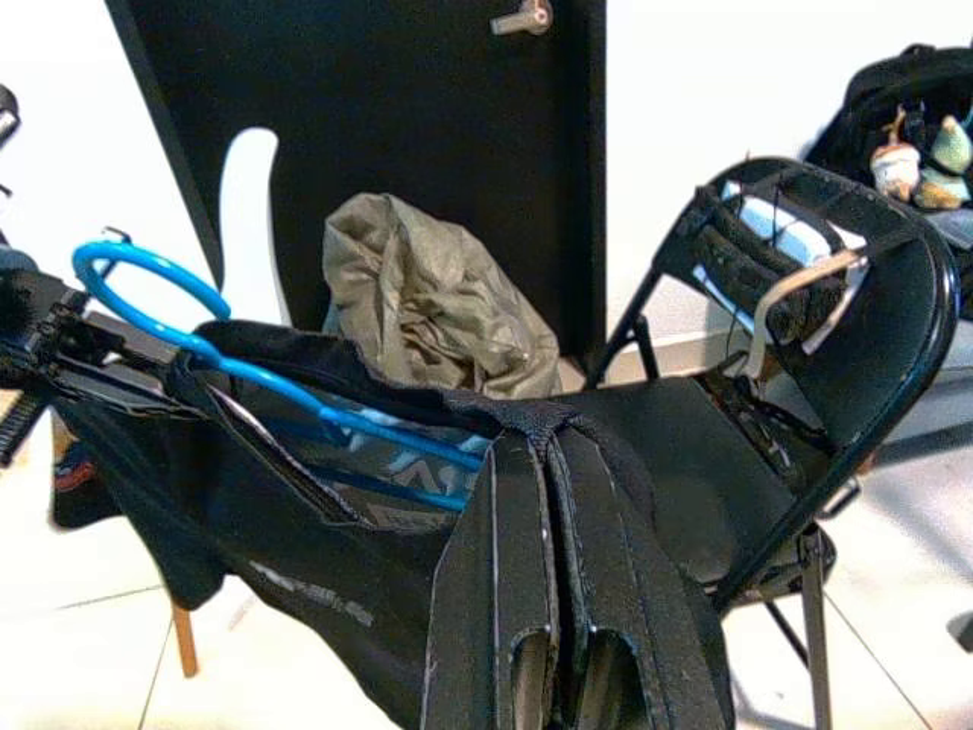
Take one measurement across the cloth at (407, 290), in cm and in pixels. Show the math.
Actual span ≈ 38.4 cm
Edge pixels: (325, 278), (534, 310)
Span in pixels = √((534 − 325)² + (310 − 278)²) = 211 px
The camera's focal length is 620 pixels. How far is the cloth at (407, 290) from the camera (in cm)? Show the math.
Distance from the camera = focal length × actual span ÷ span in pixels = 620 × 38.4 ÷ 211 = 112.8 cm
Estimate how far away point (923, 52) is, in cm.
103.3
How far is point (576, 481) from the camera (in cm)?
8.5
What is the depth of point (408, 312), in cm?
104.6
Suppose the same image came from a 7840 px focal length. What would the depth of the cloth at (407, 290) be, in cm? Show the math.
Distance from the camera = focal length × actual span ÷ span in pixels = 7840 × 38.4 ÷ 211 = 1426.8 cm
